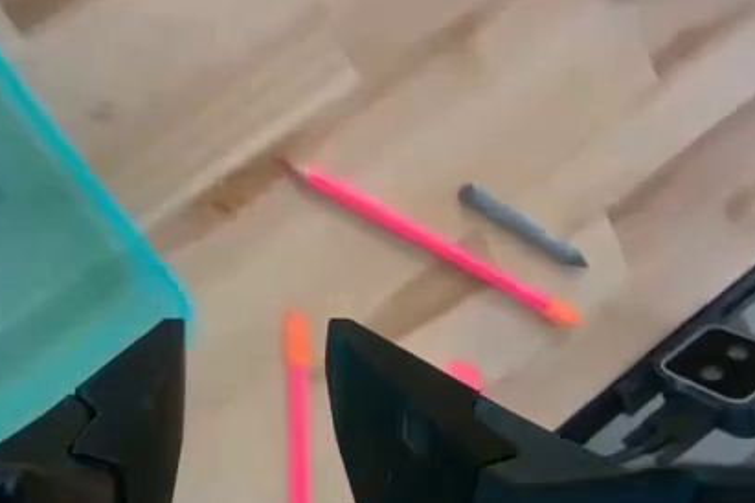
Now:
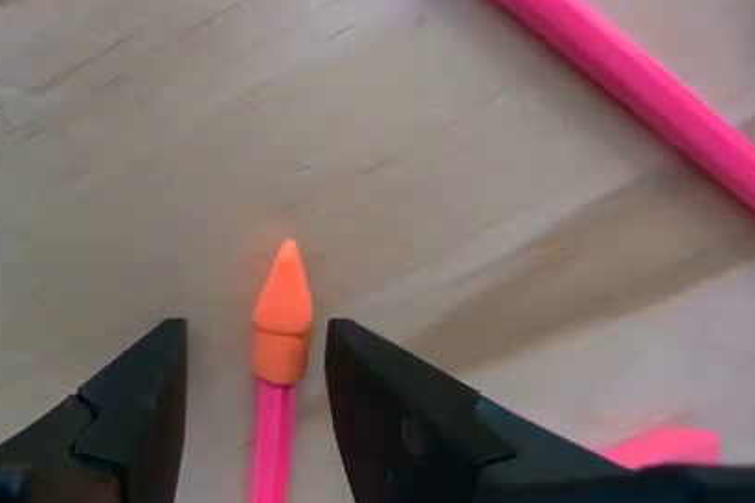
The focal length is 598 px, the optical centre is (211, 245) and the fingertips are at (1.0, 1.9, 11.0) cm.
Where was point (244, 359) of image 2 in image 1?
[280, 358]
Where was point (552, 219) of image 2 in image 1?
[397, 288]
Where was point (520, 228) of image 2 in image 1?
[386, 292]
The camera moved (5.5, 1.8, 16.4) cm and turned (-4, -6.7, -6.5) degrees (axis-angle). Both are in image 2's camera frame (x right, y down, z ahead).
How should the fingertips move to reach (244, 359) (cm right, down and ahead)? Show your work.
Match in image 1: (280, 358)
Lens distortion: small
With the camera's turn undone = (280, 358) rotated by (4, 6.7, 6.5) degrees = (340, 328)
Disparity in x = 340 - 244 = 96 px
Pixels from centre = 340 - 211 = 129 px
Depth = (focal length × move right - pixels from centre × move ahead) / disparity = (598 × 5.5 - 129 × 16.4) / 96 = (3289 - 2115.6) / 96 = 1173.4 / 96 = 12.2 cm
Right of the camera = (x - centre x) × depth / focal length = (244 - 211) × 12.2 / 598 = 0.7 cm
Down from the camera = (y - centre y) × depth / focal length = (359 - 245) × 12.2 / 598 = 2.3 cm
Offset = (right, down, depth) - fingertips = (0.7, 2.3, 12.2) - (1.0, 1.9, 11.0) = (-0.3, 0.4, 1.2) cm
If I closed now, would that point be between the fingertips? maybe
